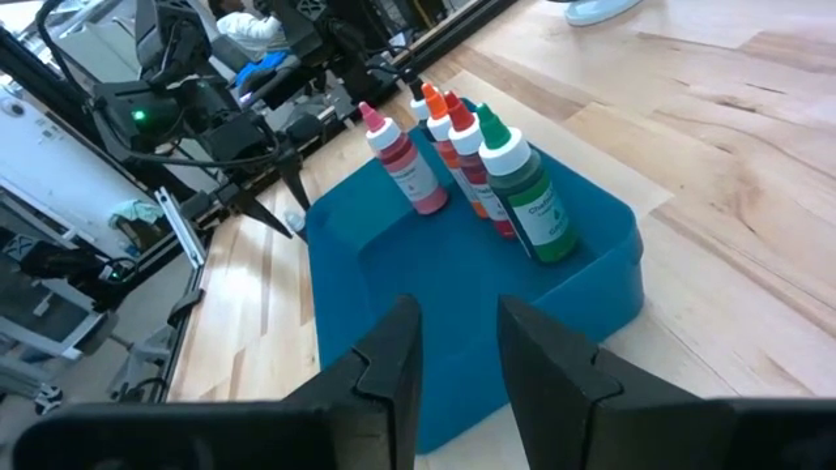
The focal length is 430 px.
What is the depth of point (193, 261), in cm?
67.5
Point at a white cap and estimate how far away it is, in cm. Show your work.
Location: (503, 161)
Opposite edges: (485, 165), (524, 141)
Size in the image = sqrt((524 - 485)^2 + (165 - 141)^2) = 46 px
Actual size ≈ 2.5 cm
Distance = focal length * actual size / size in the image = 430 * 2.5 / 46 = 23.4 cm
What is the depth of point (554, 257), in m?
0.284
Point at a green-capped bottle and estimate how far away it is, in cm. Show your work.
Location: (520, 183)
Opposite edges: (495, 194), (544, 171)
Size in the image = sqrt((544 - 495)^2 + (194 - 171)^2) = 54 px
Actual size ≈ 3.1 cm
Distance = focal length * actual size / size in the image = 430 * 3.1 / 54 = 24.7 cm
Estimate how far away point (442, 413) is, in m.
0.221
